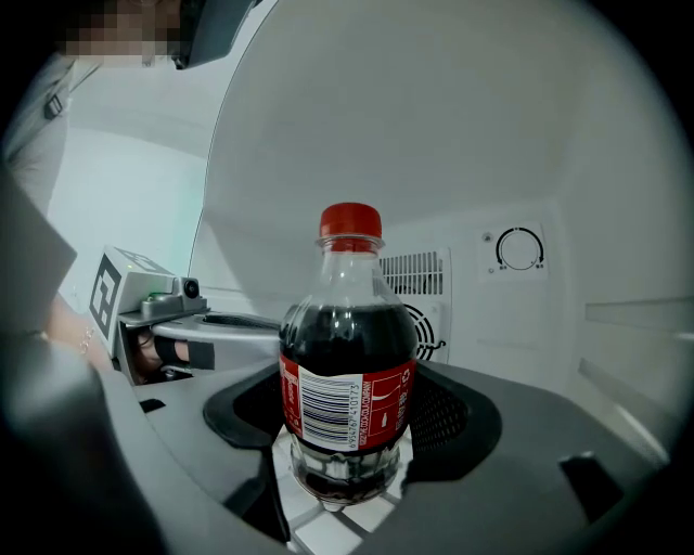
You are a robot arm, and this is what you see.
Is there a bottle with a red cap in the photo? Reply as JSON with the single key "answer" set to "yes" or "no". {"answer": "yes"}
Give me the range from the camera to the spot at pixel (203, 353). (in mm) 72
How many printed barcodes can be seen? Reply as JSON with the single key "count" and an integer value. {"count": 1}
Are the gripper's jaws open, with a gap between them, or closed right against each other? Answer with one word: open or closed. open
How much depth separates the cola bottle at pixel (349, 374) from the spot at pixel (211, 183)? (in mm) 78
